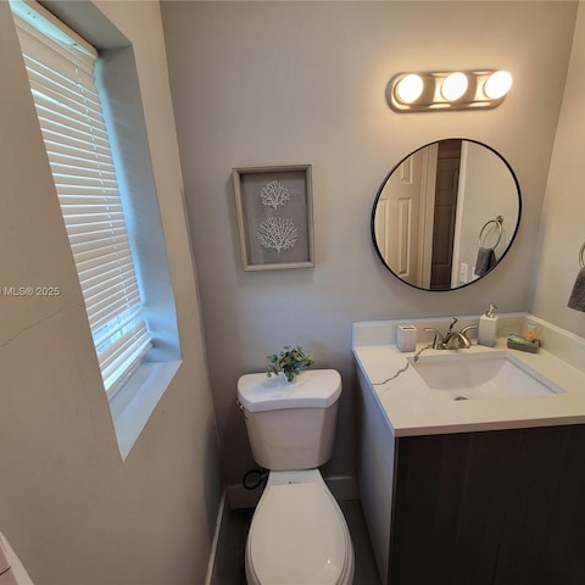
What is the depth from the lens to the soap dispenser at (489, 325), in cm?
140.5
